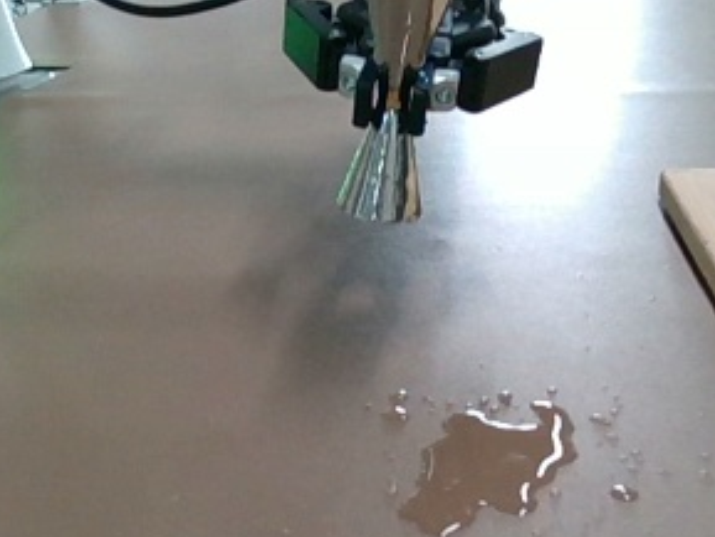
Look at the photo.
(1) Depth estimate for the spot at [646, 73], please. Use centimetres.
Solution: Roughly 95.8 cm.
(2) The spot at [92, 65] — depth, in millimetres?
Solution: Somewhere near 1161 mm.
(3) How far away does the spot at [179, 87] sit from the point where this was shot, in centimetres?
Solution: 101.8 cm.
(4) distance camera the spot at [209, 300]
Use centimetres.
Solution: 51.3 cm from the camera.
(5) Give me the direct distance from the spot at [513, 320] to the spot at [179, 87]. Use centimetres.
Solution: Straight line: 64.1 cm.
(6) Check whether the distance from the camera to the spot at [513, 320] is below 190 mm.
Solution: No
